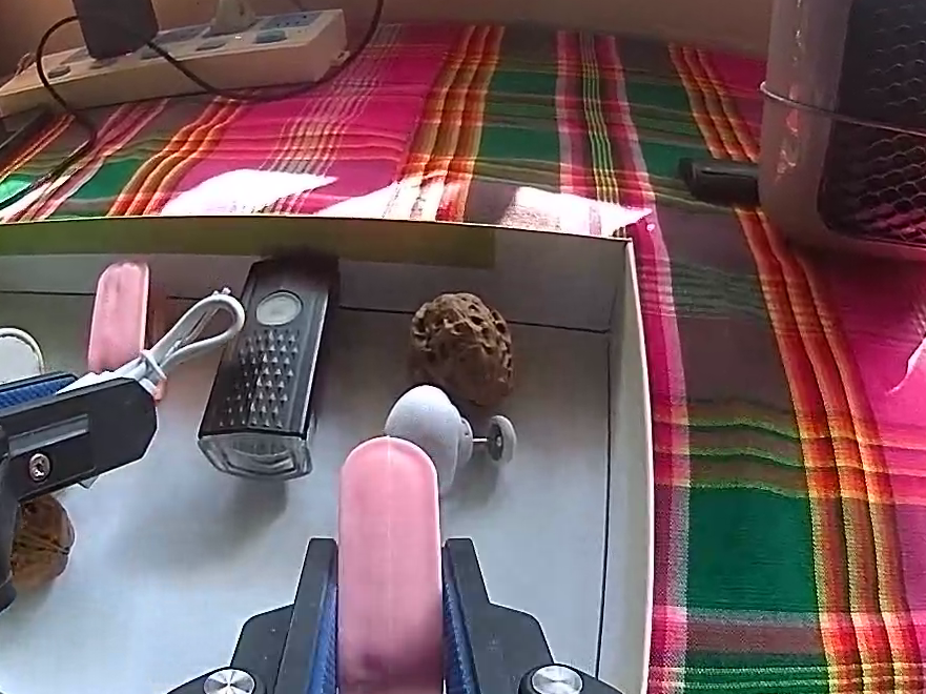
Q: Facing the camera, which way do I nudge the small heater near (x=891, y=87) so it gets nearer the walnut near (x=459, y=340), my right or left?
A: right
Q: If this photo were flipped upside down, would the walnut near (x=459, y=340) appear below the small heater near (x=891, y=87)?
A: no
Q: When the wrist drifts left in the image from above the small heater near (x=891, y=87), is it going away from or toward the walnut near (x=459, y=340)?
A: toward
